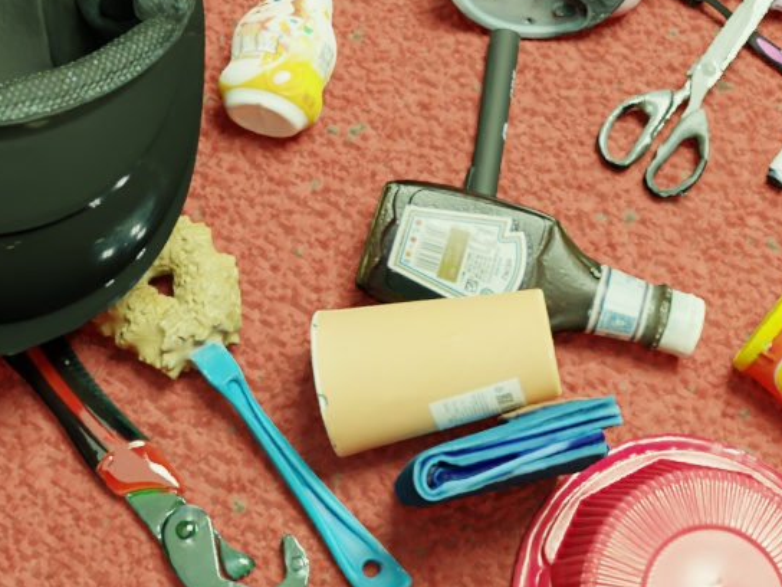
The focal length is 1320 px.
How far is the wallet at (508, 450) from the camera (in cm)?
66.9
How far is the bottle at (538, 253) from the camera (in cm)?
75.5
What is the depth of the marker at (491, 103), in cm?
81.4
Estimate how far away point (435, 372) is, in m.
0.664
